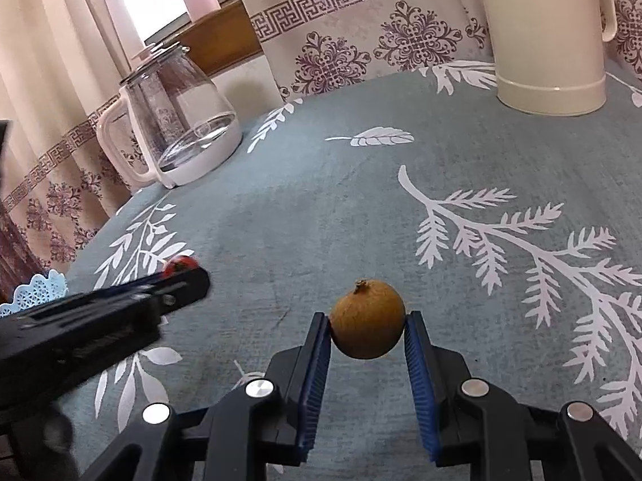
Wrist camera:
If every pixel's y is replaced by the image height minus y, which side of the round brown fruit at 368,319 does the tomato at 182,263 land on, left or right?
left
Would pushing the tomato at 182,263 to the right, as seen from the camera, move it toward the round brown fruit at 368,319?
yes
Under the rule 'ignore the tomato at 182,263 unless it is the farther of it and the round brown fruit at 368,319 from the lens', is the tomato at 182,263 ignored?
no
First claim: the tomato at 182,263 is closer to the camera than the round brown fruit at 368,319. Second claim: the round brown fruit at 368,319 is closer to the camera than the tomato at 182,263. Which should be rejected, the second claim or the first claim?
the first claim
